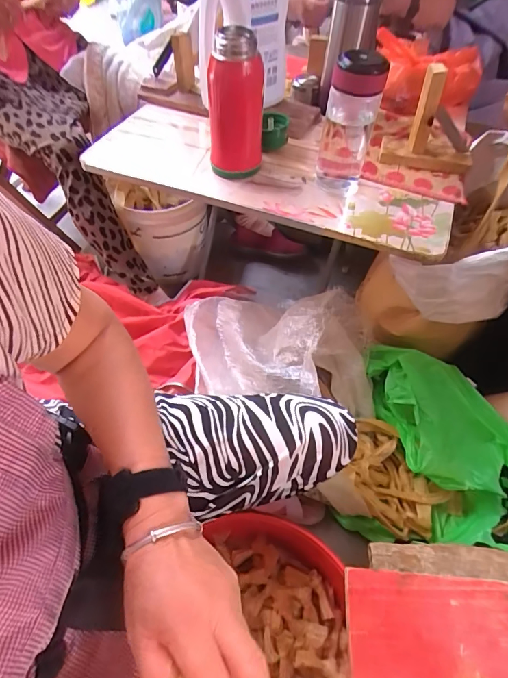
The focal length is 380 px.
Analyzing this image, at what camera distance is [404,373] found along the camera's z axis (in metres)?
0.750

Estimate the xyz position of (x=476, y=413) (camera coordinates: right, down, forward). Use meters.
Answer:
(0.396, 0.133, 0.686)

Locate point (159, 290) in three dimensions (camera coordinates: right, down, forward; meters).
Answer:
(-0.247, -0.129, 1.009)

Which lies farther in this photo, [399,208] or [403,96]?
[403,96]

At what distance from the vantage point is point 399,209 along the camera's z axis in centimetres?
58.8

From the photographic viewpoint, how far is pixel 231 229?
1.333 meters

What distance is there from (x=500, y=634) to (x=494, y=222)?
688 millimetres

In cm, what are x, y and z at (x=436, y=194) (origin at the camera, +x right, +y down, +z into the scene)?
(29.0, -23.0, 61.2)

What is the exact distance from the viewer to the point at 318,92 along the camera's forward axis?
2.517 feet

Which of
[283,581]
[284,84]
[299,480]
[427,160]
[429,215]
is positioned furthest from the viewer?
[284,84]

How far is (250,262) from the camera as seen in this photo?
1288 mm

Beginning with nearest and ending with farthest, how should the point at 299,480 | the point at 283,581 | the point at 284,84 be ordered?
the point at 299,480 < the point at 283,581 < the point at 284,84

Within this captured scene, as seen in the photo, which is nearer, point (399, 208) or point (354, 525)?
point (399, 208)

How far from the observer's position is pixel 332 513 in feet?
2.536

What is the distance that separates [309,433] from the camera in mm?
432

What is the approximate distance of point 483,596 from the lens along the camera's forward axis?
0.341 m

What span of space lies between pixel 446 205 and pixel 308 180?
0.718 feet

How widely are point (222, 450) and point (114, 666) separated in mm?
196

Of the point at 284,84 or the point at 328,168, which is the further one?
the point at 284,84

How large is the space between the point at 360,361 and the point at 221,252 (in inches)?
27.83

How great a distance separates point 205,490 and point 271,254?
960 mm

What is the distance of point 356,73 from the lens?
1.542ft

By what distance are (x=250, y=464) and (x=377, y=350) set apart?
46.1cm
